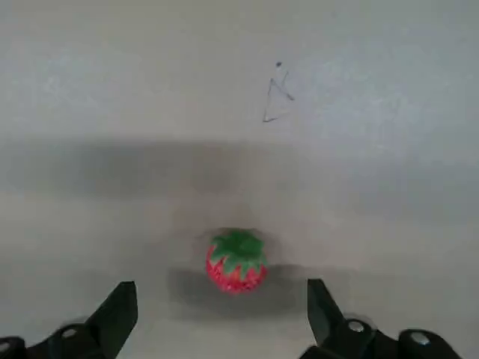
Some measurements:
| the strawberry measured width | 1.2 in |
